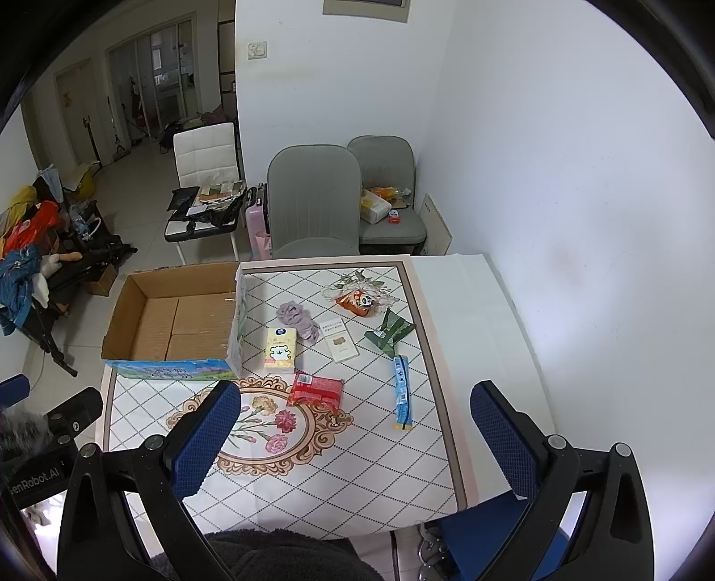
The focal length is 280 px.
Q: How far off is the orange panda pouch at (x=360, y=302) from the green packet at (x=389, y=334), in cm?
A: 10.9 centimeters
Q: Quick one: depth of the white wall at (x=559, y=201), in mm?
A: 517 millimeters
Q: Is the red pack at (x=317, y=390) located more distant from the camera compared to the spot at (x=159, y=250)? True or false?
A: False
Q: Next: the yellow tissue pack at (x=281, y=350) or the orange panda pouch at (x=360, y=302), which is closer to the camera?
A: The yellow tissue pack
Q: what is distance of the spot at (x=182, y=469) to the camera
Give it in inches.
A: 2.5 inches
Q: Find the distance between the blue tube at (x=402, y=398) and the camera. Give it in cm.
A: 54.2 centimeters
